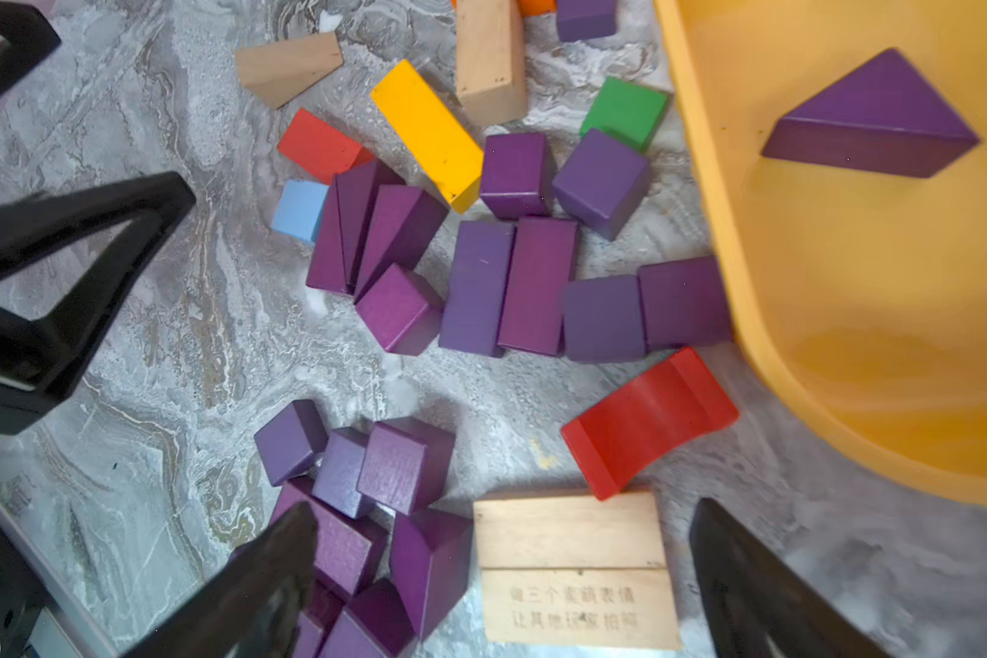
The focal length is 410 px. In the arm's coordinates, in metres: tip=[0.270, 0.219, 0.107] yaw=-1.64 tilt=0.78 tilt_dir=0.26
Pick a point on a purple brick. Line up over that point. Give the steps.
Purple brick: at (880, 124)
Going straight down, the gripper lands at: (563, 471)
Error right in the picture: about 0.119 m
Error up in the picture: about 0.115 m
Picture right, in the arm's axes = (cos(yaw), sin(yaw)) = (cos(-1.64), sin(-1.64)) = (-0.069, -0.998)
Picture up, in the arm's axes = (-sin(yaw), cos(yaw)) = (0.998, -0.069)
Move = error right * picture right + error up * picture up = 0.119 * (-0.069, -0.998) + 0.115 * (0.998, -0.069) = (0.107, -0.127) m
New position = tip + move = (0.270, 0.219) + (0.107, -0.127) = (0.377, 0.092) m
Length of the move = sqrt(0.107^2 + (-0.127)^2) = 0.166 m
Lined up before the move (within 0.02 m)? 0.166 >= 0.02, so no
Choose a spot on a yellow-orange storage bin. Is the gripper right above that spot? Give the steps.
Yellow-orange storage bin: at (901, 287)
Going straight down, the gripper lands at: (563, 471)
Error right in the picture: about 0.131 m
Error up in the picture: about 0.067 m
Picture right, in the arm's axes = (cos(yaw), sin(yaw)) = (cos(-1.64), sin(-1.64)) = (-0.069, -0.998)
Picture up, in the arm's axes = (-sin(yaw), cos(yaw)) = (0.998, -0.069)
Move = error right * picture right + error up * picture up = 0.131 * (-0.069, -0.998) + 0.067 * (0.998, -0.069) = (0.058, -0.135) m
New position = tip + move = (0.270, 0.219) + (0.058, -0.135) = (0.328, 0.084) m
Length of the move = sqrt(0.058^2 + (-0.135)^2) = 0.147 m
Lined up (within 0.02 m)? 0.147 >= 0.02, so no
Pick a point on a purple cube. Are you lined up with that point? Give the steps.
Purple cube: at (292, 438)
Going straight down, the gripper lands at: (563, 471)
Error right in the picture: about -0.138 m
Error up in the picture: about 0.009 m
Picture right, in the arm's axes = (cos(yaw), sin(yaw)) = (cos(-1.64), sin(-1.64)) = (-0.069, -0.998)
Picture up, in the arm's axes = (-sin(yaw), cos(yaw)) = (0.998, -0.069)
Move = error right * picture right + error up * picture up = -0.138 * (-0.069, -0.998) + 0.009 * (0.998, -0.069) = (0.019, 0.137) m
New position = tip + move = (0.270, 0.219) + (0.019, 0.137) = (0.289, 0.356) m
Length of the move = sqrt(0.019^2 + 0.137^2) = 0.138 m
Lined up (within 0.02 m)? 0.138 >= 0.02, so no
